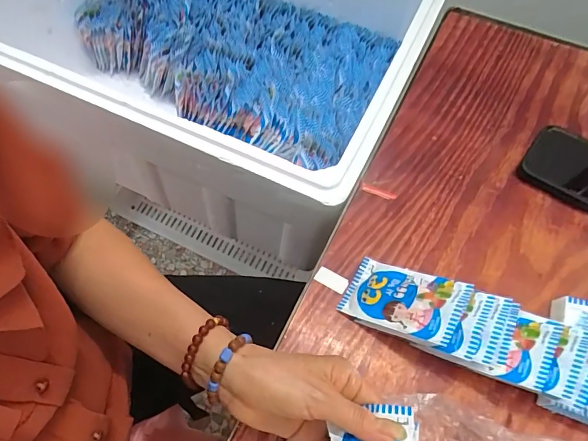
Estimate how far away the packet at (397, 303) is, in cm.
38.9
